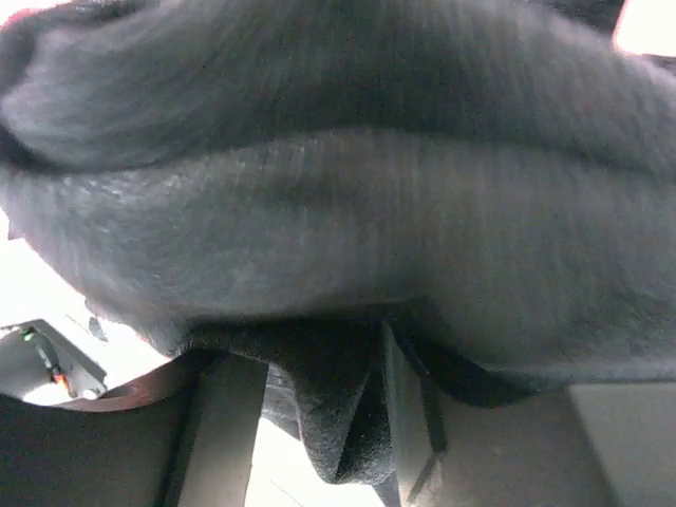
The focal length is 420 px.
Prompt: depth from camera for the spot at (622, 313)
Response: 105 millimetres

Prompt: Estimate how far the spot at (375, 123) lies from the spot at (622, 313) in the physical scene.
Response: 80 millimetres

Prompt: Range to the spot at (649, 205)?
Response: 99 millimetres

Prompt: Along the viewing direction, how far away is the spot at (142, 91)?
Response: 105 millimetres

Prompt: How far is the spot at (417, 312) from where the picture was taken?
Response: 118 millimetres

